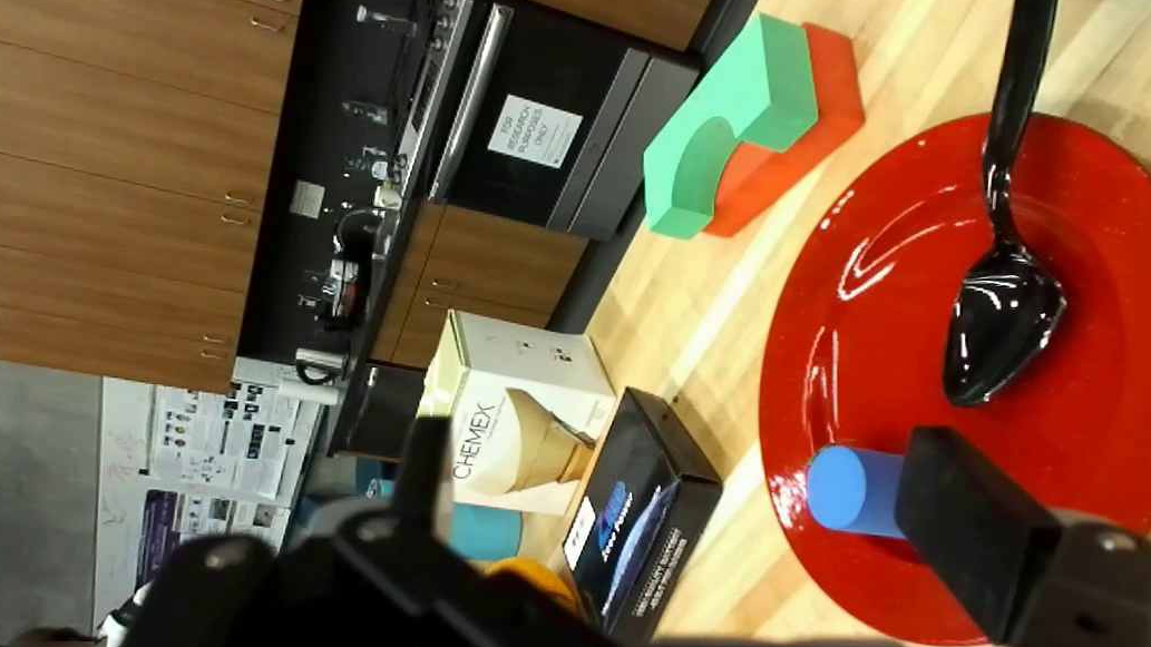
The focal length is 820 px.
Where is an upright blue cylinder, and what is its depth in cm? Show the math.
Location: (851, 491)
Edges: (851, 532), (862, 450)
Size in the image = sqrt((862 - 851)^2 + (532 - 450)^2) = 83 px
True size ≈ 3.8 cm
Depth = focal length * true size / size in the image = 820 * 3.8 / 83 = 37.5 cm
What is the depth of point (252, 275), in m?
3.733
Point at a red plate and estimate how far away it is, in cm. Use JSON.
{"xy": [1124, 346], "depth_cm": 33.6}
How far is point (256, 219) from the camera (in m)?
3.301
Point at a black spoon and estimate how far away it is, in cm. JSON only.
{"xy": [1004, 319], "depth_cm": 37.0}
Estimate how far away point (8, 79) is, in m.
2.783
